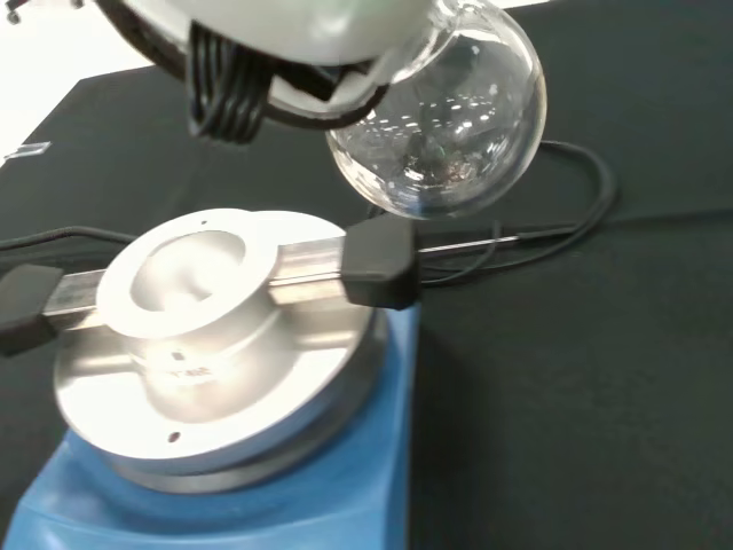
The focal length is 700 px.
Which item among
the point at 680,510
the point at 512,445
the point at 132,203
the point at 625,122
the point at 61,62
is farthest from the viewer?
the point at 61,62

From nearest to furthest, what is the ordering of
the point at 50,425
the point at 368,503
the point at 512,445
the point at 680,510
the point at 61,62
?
the point at 368,503
the point at 680,510
the point at 512,445
the point at 50,425
the point at 61,62

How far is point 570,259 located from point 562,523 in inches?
6.51

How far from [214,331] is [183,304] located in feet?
0.148

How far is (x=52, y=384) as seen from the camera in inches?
16.87

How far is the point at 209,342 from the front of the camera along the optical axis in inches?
10.50

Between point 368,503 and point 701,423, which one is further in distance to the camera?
point 701,423

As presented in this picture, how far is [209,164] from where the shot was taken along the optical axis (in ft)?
1.920

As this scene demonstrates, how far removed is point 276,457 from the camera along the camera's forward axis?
266 millimetres

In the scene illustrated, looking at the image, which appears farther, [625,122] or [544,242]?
[625,122]

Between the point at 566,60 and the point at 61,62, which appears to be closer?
the point at 566,60

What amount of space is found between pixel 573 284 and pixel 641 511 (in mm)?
139

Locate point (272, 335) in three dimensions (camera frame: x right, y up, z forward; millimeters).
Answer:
(-39, -24, 281)

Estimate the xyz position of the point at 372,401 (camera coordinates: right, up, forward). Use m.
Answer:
(0.001, -0.052, 0.291)

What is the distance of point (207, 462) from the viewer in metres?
0.255

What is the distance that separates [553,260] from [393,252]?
0.604ft

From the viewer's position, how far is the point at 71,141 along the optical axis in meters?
0.672

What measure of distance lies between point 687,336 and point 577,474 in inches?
3.88

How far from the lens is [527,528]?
0.298 metres

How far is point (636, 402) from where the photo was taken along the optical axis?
1.090 feet

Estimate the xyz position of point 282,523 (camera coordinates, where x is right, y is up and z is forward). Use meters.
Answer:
(-0.032, -0.091, 0.259)

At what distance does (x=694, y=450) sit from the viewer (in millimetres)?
309
